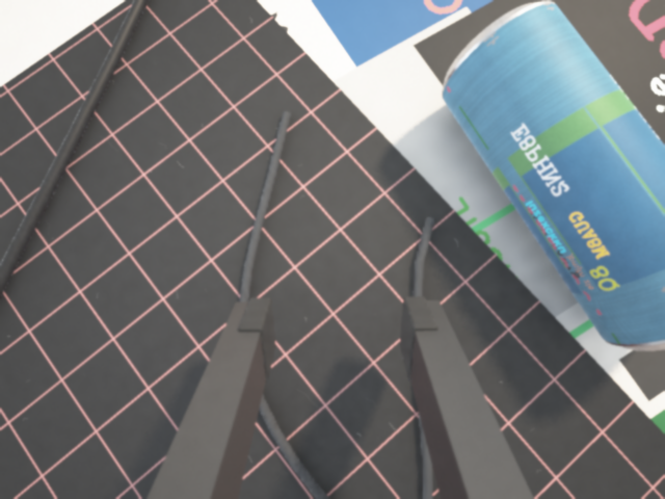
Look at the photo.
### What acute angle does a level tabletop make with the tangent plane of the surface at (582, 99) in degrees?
6

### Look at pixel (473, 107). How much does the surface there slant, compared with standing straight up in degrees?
14

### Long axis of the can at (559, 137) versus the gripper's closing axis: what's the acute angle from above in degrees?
62

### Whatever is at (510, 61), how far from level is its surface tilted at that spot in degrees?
32

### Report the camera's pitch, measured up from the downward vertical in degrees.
10

